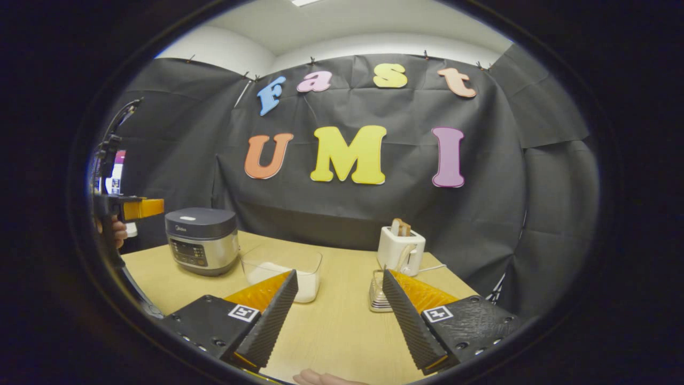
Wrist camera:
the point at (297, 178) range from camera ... 83.0 cm
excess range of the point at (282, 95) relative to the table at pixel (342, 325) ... 56.8 cm
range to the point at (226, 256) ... 42.8 cm
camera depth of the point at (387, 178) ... 70.9 cm
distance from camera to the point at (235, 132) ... 90.6 cm
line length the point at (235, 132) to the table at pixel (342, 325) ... 124.4 cm
